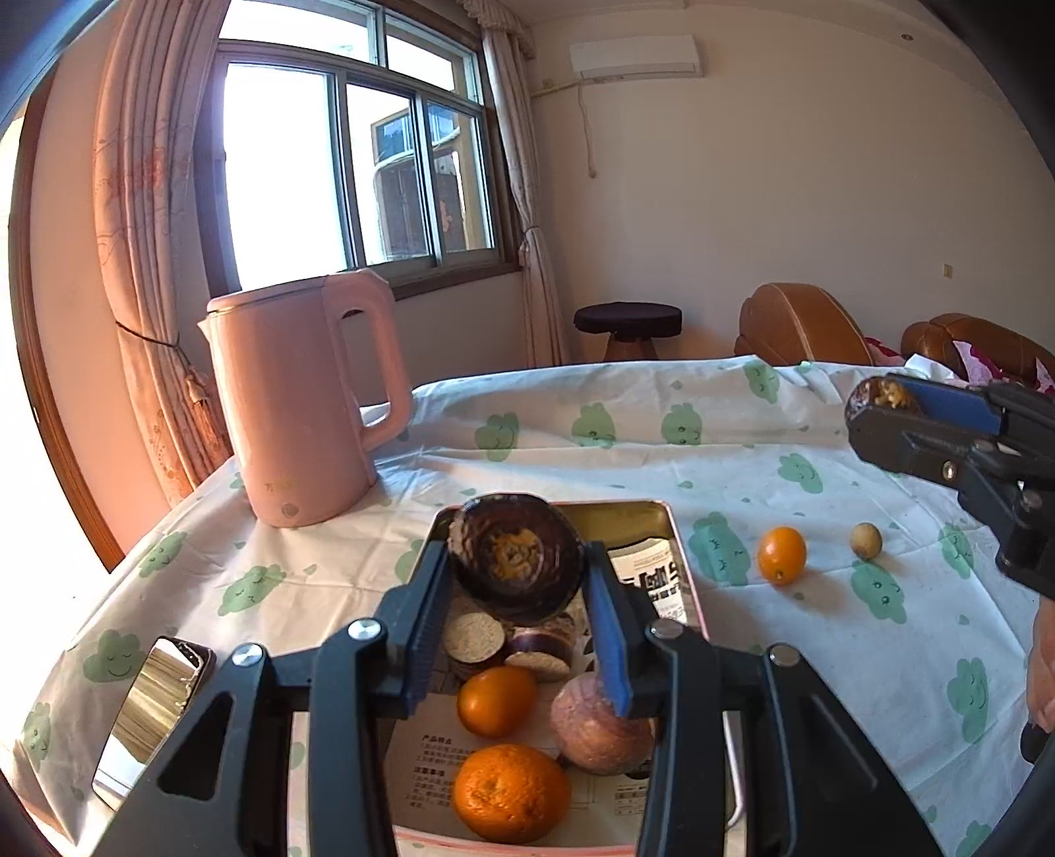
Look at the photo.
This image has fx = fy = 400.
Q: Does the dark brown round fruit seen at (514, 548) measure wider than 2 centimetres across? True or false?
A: True
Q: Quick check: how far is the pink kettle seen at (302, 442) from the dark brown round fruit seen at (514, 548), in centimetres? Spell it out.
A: Twenty-eight centimetres
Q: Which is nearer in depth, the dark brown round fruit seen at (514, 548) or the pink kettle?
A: The dark brown round fruit
